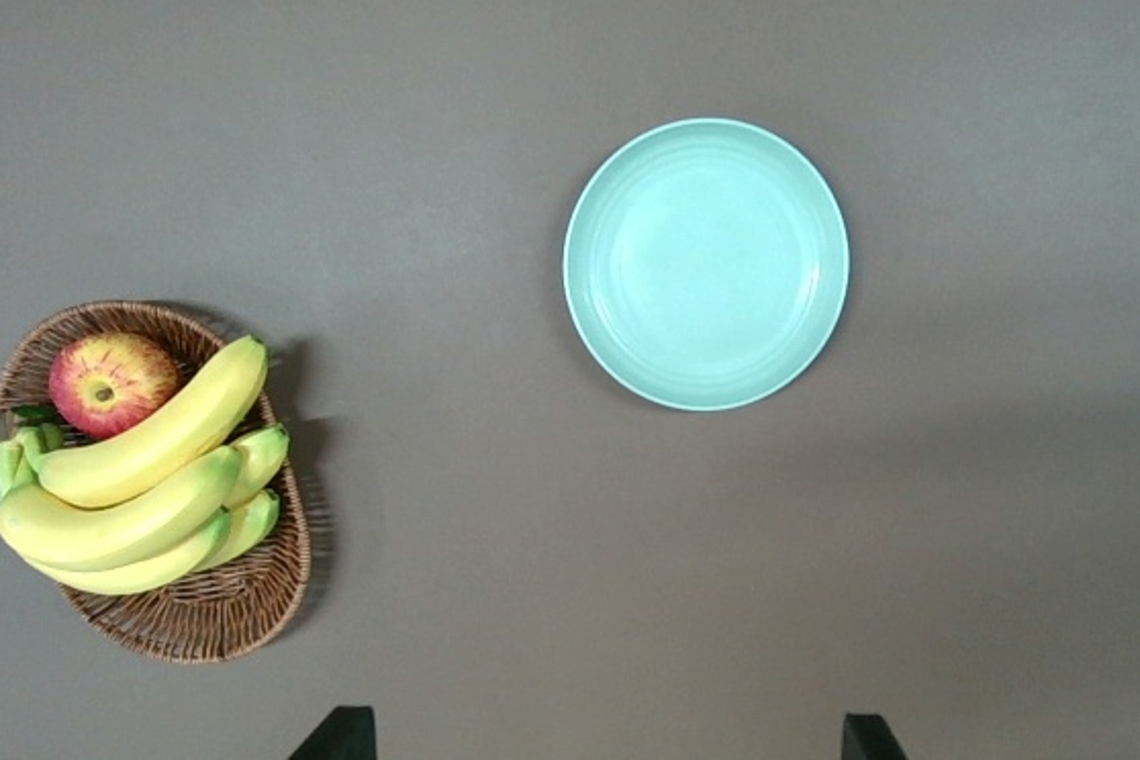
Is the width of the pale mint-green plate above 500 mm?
nope
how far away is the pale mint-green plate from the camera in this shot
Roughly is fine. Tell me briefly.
In camera coordinates, the pale mint-green plate has a depth of 570 mm.
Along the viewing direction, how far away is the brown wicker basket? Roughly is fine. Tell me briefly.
From the lens, the brown wicker basket is about 620 mm away.
